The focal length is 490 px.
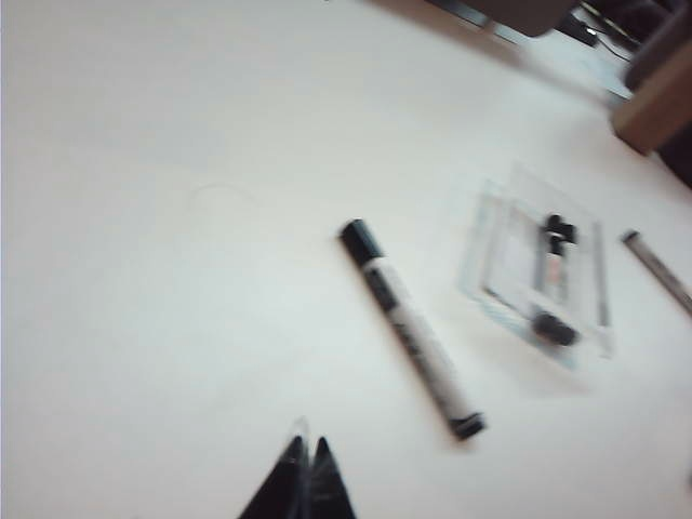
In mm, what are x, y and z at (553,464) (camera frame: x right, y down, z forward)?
(112, 115, 279)

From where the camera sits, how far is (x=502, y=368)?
308 mm

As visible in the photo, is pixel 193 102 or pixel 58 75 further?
pixel 193 102

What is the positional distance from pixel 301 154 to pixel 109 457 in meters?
0.228

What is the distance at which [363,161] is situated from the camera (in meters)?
0.377

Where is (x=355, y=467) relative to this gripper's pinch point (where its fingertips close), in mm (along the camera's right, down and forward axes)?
(9, 55, 126)

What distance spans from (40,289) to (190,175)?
0.106 metres

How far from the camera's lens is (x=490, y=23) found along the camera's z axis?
797 mm

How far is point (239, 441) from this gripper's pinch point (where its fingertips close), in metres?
0.121

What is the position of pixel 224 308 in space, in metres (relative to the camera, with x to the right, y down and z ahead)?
(-0.064, 0.023, 0.238)

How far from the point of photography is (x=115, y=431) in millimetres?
185

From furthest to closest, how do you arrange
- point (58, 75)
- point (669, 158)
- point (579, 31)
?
point (579, 31)
point (669, 158)
point (58, 75)

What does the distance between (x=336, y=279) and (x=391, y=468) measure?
4.21 inches

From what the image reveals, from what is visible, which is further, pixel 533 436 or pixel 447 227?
pixel 447 227

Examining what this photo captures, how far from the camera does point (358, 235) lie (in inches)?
11.82

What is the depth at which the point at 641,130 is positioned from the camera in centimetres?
73.9

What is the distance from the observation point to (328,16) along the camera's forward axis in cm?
51.7

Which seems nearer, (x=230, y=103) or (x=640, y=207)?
(x=230, y=103)

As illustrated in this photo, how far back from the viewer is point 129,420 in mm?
189

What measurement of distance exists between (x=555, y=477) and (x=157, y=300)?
23.1 cm

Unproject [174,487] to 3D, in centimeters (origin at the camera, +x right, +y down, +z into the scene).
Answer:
(-6.7, 8.4, 18.3)

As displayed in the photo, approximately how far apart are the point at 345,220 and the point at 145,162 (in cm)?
12.4

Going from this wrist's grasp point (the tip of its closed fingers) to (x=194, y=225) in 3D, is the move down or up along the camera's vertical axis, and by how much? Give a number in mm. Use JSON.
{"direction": "up", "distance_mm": 57}

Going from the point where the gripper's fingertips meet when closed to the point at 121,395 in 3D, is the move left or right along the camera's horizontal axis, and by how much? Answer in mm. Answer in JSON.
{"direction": "left", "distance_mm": 82}

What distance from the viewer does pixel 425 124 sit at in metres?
0.466

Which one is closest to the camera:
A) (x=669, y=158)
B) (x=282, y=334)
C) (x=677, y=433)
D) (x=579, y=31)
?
(x=282, y=334)
